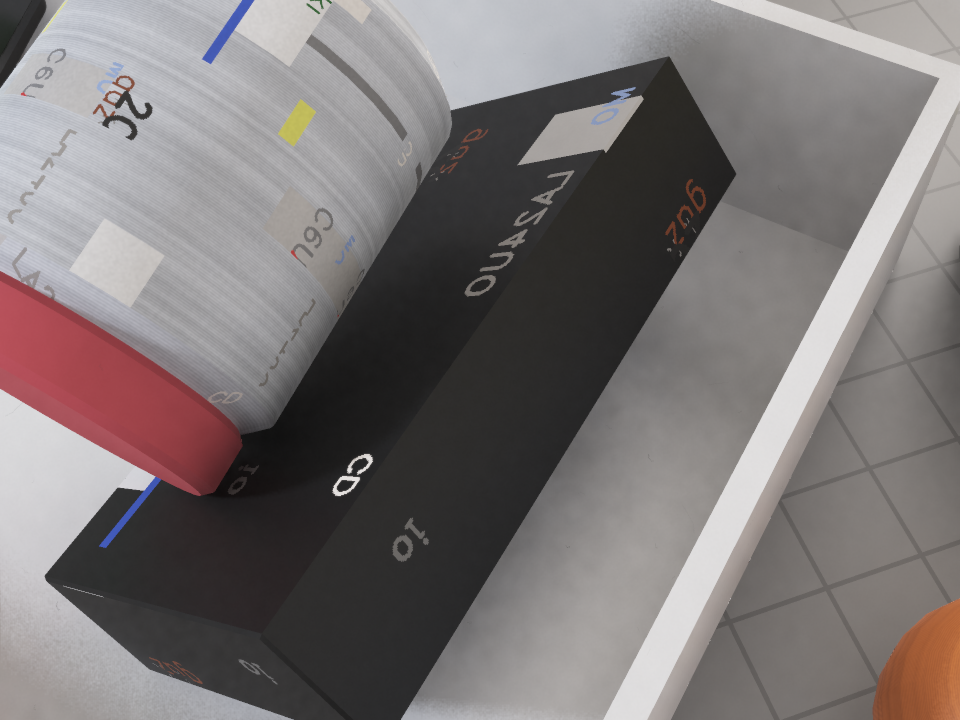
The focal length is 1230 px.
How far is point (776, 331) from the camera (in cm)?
35.3
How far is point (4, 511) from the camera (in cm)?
32.6
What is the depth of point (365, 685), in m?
0.23
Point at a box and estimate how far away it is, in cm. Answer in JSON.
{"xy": [417, 410], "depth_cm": 24.2}
